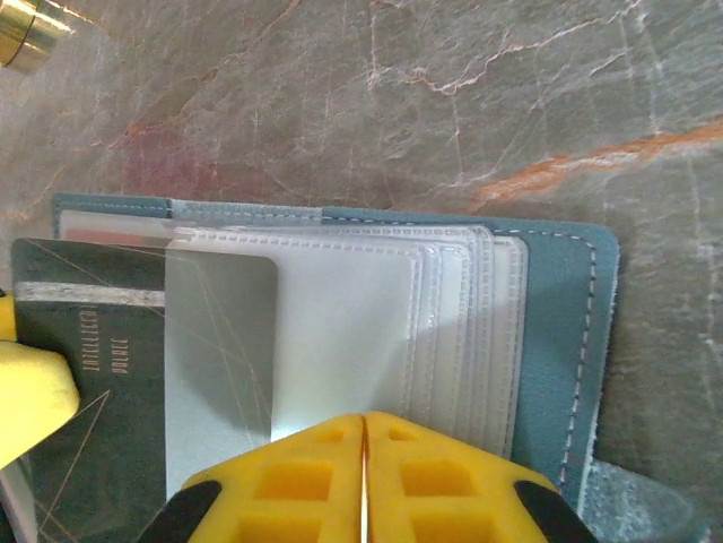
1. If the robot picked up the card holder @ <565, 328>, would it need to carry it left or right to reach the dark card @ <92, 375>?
left
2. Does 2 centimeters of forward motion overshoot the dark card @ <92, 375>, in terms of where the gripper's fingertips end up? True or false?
True
